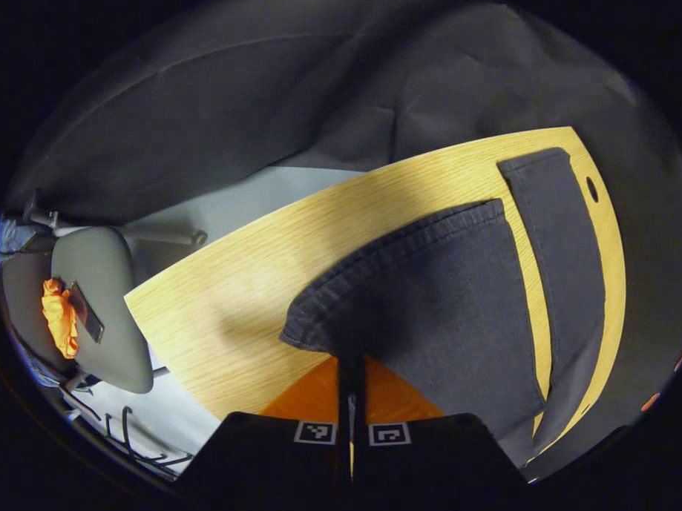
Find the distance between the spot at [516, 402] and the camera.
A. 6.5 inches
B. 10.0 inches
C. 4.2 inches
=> A
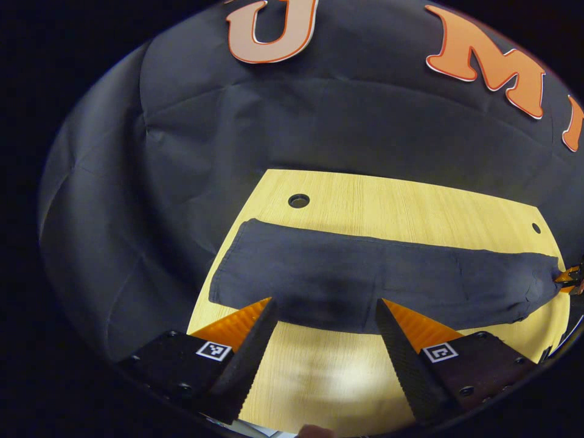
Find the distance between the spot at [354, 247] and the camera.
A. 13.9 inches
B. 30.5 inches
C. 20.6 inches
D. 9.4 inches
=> A
